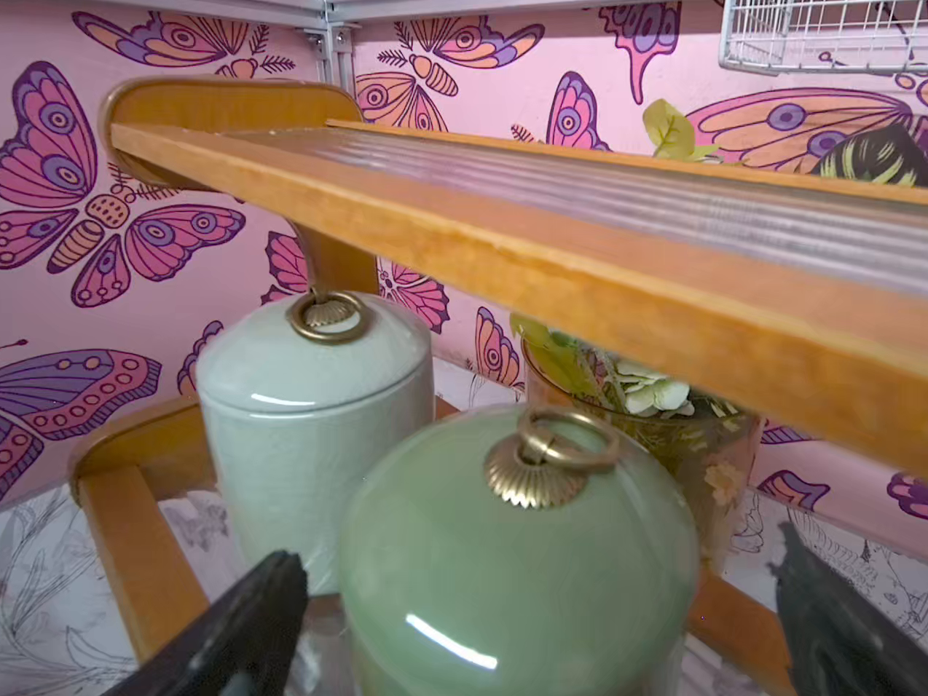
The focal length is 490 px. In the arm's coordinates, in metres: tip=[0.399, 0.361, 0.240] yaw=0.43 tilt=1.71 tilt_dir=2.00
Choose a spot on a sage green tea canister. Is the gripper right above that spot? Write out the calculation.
Sage green tea canister: pixel (521, 548)
Spot straight below the gripper: (539, 579)
Error right in the picture ≈ -0.004 m
Error up in the picture ≈ -0.001 m
Picture right, in the arm's axes = (cos(yaw), sin(yaw)) = (cos(0.43), sin(0.43)) = (0.909, 0.417)
Picture up, in the arm's axes = (-sin(yaw), cos(yaw)) = (-0.417, 0.909)
Move = error right × picture right + error up × picture up = -0.004 × (0.909, 0.417) + (-0.001) × (-0.417, 0.909) = (-0.003, -0.003) m
Target = tip + move = (0.399, 0.361) + (-0.003, -0.003) = (0.396, 0.358) m
Length of the move = √((-0.003)² + (-0.003)²) = 0.004 m
Lined up (within 0.02 m)? 0.004 < 0.02, so yes
